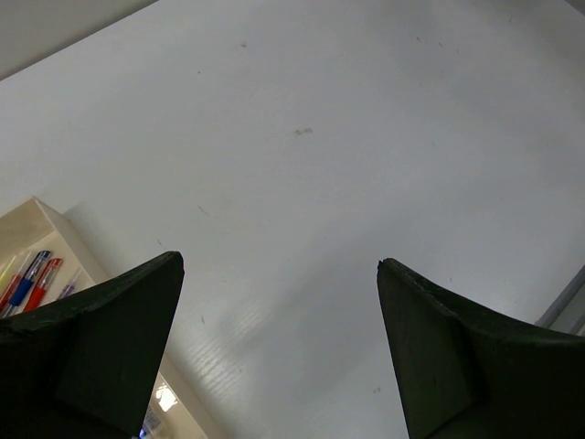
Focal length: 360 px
Distance from the fingertips to the blue pen @ (33,272): 15.0 inches.
The lateral offset of the red pen @ (53,265) from the gripper fingertips is 10.6 inches left.
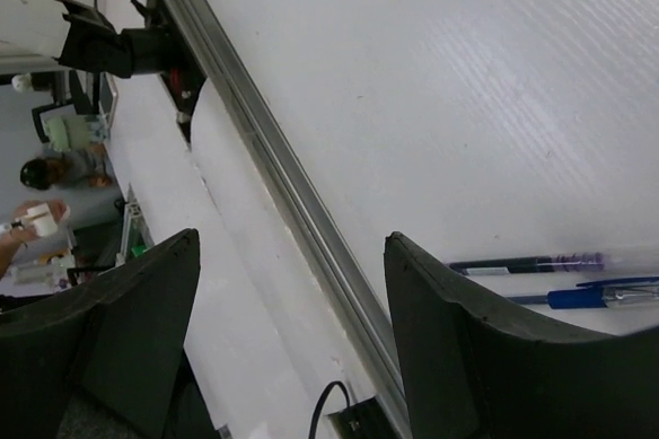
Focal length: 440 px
Distance from the fingertips to the blue pen @ (638,290): 7.1 inches.
The lateral offset of the metal rail @ (367,322) from the gripper fingertips is 2.3 inches right.
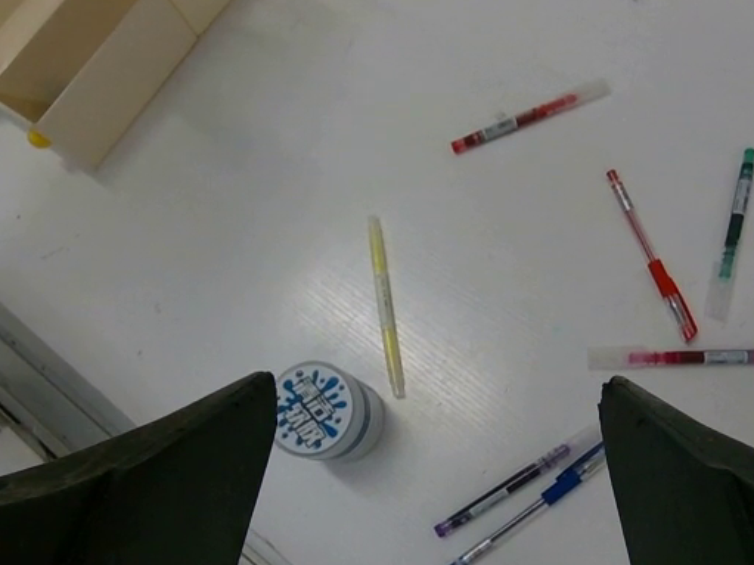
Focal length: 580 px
Distance from the fingertips to the yellow pen @ (381,279): 12.9 inches.
The lateral offset of the blue pen @ (590,460) from the gripper fingertips is 3.9 inches right.
